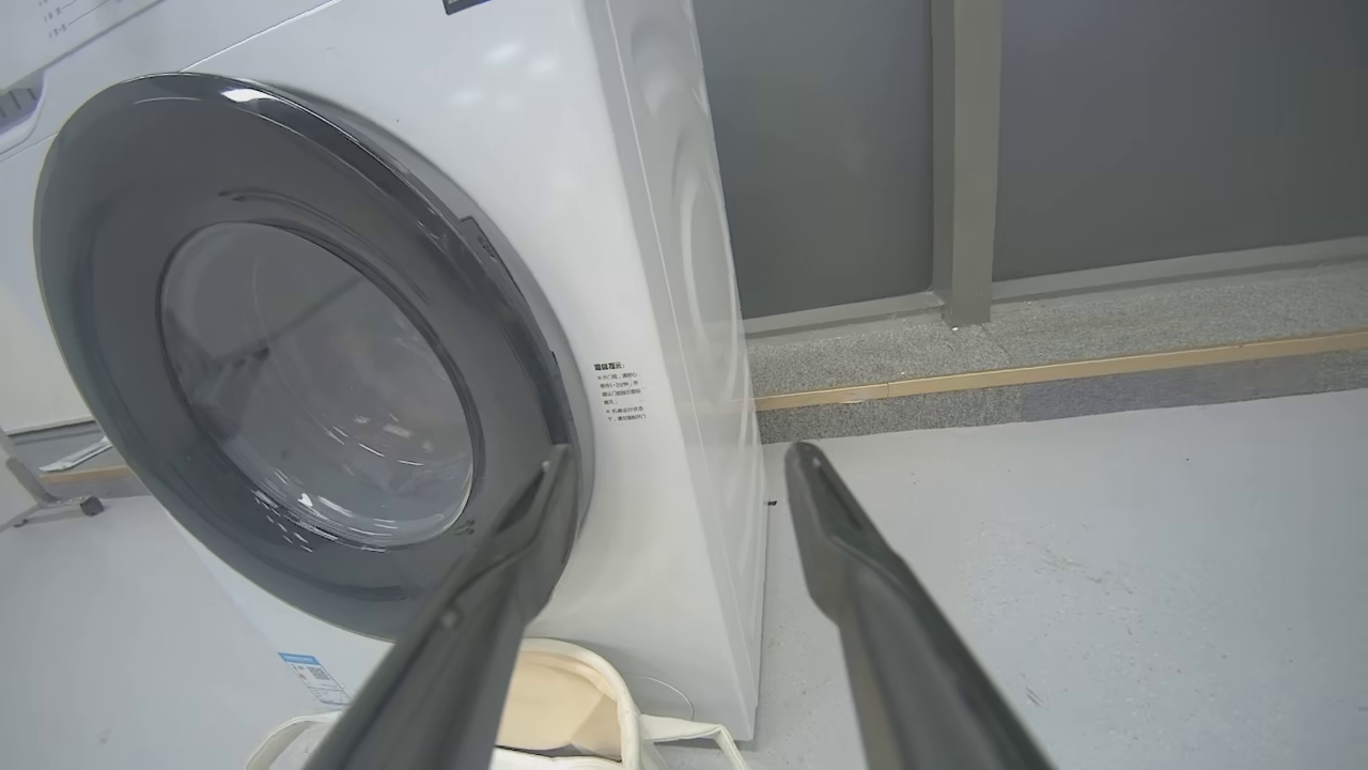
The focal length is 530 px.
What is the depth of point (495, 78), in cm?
31.2
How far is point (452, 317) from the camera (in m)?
0.354
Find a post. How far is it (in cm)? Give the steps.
Position in the image: (961, 162)
Opposite edges: (932, 164), (997, 164)
Size in the image = 997 − 932 = 65 px
Physical size ≈ 13.1 cm
Depth = focal length × physical size / size in the image = 530 × 13.1 / 65 = 106.8 cm
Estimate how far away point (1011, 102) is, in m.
1.117
